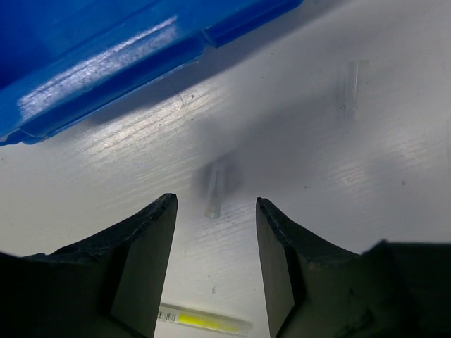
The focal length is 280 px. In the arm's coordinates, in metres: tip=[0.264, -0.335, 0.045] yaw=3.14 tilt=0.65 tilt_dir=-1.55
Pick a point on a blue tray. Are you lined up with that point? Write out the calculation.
Blue tray: pixel (74, 54)
Where the gripper would land if lowered vertically: (217, 186)
Gap right in the picture: about -0.039 m
Gap up in the picture: about 0.066 m
Picture right, in the arm's axes = (cos(yaw), sin(yaw)) = (cos(3.14), sin(3.14)) = (-1.000, 0.002)
Picture up, in the arm's axes = (-sin(yaw), cos(yaw)) = (-0.002, -1.000)
Move = gap right * picture right + gap up * picture up = -0.039 * (-1.000, 0.002) + 0.066 * (-0.002, -1.000) = (0.039, -0.066) m
New position = tip + move = (0.264, -0.335) + (0.039, -0.066) = (0.303, -0.401) m
Length of the move = sqrt(0.039^2 + (-0.066)^2) = 0.077 m
Lined up (within 0.02 m)? 0.077 >= 0.02, so no
